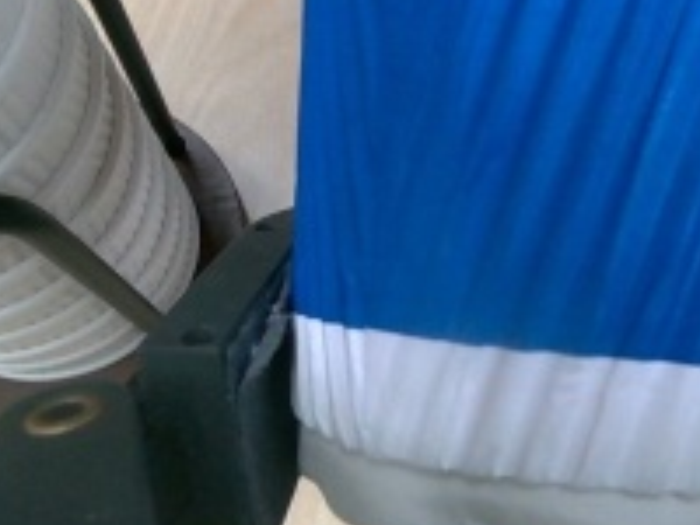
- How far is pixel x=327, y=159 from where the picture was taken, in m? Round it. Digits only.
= 0.07
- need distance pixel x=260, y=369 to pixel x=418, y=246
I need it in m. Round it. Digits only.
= 0.02
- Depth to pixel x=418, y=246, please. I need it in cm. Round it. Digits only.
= 6
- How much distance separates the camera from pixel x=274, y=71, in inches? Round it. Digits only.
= 11
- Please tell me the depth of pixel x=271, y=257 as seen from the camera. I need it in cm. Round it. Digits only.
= 9
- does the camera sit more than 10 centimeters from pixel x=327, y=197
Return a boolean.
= False
